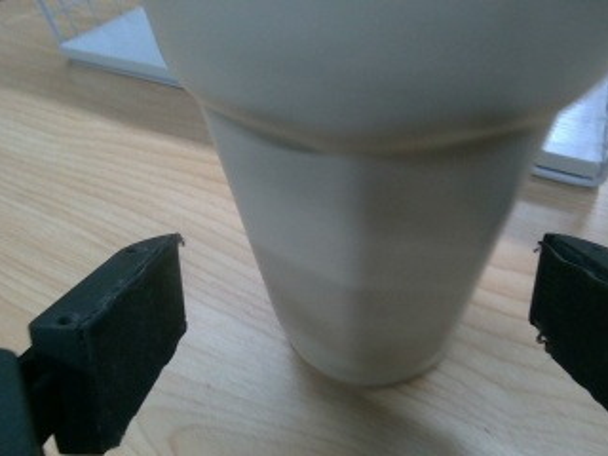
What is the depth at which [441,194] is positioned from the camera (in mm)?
76

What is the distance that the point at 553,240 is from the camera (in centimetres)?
8.4

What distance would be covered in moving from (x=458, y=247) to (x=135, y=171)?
0.671ft

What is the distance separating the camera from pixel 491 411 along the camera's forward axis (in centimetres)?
13.4

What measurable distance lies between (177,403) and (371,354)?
0.238ft

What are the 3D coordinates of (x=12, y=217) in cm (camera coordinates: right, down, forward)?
(-15.5, -0.6, 22.6)

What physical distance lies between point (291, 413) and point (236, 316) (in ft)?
0.15

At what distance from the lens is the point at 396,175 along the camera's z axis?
0.07 meters

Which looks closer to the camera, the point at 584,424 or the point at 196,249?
the point at 584,424

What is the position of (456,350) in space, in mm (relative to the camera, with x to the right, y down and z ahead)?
(57, 45, 150)

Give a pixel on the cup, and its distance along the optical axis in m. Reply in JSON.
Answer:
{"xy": [373, 236], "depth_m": 0.083}

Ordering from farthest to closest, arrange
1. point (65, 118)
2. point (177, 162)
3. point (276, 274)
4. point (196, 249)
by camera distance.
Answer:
point (65, 118) → point (177, 162) → point (196, 249) → point (276, 274)

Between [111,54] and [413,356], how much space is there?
325mm

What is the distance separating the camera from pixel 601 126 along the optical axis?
210 millimetres

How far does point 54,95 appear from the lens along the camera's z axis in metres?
0.32

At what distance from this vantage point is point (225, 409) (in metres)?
0.14

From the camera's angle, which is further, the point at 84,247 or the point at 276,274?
the point at 84,247

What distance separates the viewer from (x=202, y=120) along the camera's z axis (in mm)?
276
